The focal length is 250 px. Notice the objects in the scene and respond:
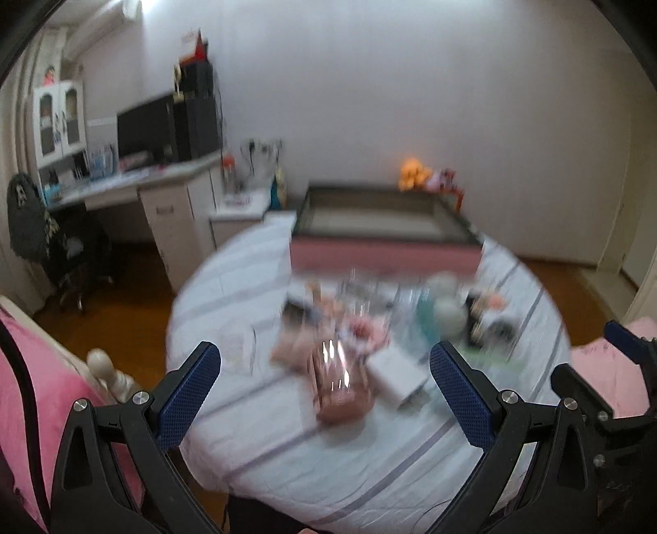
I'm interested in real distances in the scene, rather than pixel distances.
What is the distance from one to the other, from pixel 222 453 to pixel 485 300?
0.282 metres

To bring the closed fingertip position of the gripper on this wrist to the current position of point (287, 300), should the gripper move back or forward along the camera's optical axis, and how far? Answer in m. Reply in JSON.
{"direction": "forward", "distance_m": 0.078}

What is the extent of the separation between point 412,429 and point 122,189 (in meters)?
1.409

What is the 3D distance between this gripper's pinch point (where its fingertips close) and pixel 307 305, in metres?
0.089

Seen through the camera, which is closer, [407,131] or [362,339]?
[362,339]

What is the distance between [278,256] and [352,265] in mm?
105

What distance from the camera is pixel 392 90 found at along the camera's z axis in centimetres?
109.4

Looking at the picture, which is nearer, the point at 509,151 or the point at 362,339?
the point at 362,339

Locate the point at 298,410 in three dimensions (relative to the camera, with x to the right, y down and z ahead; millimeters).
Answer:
(-19, 106, 171)

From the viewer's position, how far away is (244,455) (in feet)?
0.447

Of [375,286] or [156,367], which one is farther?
[156,367]

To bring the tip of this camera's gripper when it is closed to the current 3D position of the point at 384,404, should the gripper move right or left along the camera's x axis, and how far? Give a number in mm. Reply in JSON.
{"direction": "right", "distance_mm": 48}

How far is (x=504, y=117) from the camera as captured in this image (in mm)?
1063

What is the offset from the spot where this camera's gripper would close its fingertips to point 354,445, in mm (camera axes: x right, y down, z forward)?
(23, 88, 16)

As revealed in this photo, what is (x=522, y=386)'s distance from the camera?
0.165 metres

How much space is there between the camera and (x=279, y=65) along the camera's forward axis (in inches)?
40.81

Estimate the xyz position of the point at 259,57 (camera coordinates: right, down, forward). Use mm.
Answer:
(-352, -1188, 1001)

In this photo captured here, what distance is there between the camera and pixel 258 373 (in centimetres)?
19.8

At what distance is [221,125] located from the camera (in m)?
1.226

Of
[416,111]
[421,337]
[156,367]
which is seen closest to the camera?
[421,337]

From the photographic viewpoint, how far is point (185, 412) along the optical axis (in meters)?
0.071

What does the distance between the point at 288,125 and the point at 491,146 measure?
49.52 inches

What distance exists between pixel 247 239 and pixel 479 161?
154.3cm

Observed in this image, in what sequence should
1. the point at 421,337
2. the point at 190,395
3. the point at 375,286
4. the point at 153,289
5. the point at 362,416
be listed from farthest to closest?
the point at 153,289, the point at 375,286, the point at 421,337, the point at 362,416, the point at 190,395

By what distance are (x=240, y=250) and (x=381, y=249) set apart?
0.206 m

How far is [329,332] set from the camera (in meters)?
0.209

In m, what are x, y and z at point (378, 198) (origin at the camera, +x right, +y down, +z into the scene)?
(0.113, -0.147, 0.491)
